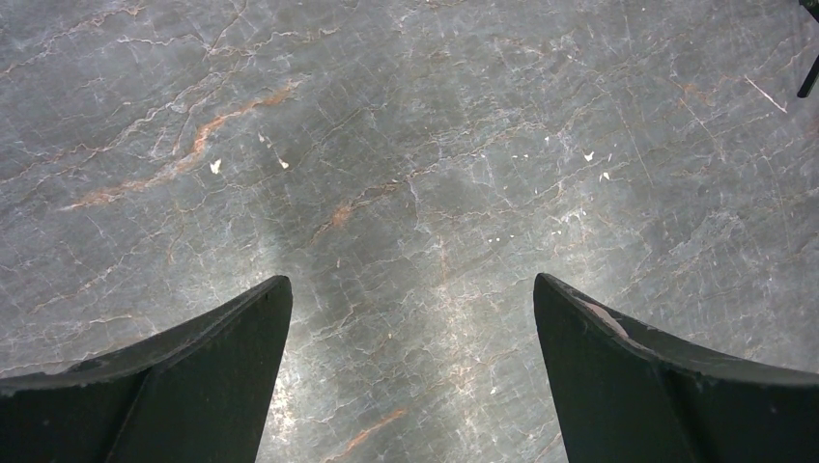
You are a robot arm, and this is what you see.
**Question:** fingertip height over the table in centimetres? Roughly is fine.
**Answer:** To bring its tips level with the table, the hand must descend 18 centimetres.

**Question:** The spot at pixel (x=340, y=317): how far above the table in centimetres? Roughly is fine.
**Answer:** Relative to the table, the height of the spot at pixel (x=340, y=317) is 0 centimetres.

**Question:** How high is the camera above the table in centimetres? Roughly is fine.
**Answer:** The camera is 33 centimetres above the table.

